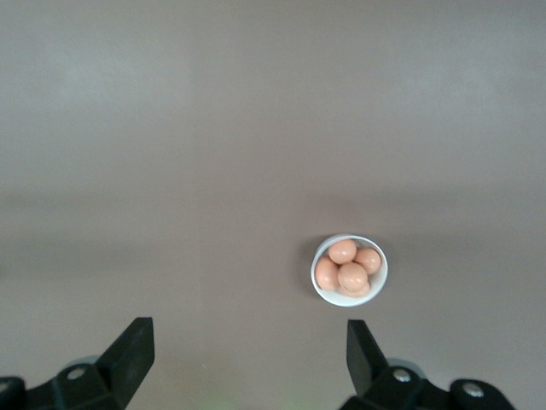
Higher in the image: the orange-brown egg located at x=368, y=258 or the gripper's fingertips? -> The orange-brown egg located at x=368, y=258.
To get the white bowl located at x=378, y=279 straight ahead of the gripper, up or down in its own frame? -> Down.
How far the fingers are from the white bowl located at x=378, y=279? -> Around 400 millimetres.
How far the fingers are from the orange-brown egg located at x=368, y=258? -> Around 376 millimetres.
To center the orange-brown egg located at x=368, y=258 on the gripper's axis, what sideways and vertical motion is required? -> Right by 158 millimetres, down by 59 millimetres.
